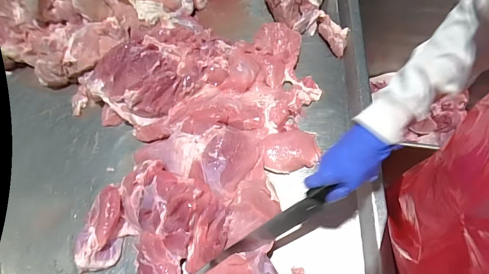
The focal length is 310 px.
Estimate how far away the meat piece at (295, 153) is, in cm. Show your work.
Edge pixels: (263, 151), (320, 151)
Real span ≈ 12.1 cm
Apparent span = 320 - 263 = 57 px
Distance = focal length · real span / apparent span = 310 · 12.1 / 57 = 65.8 cm
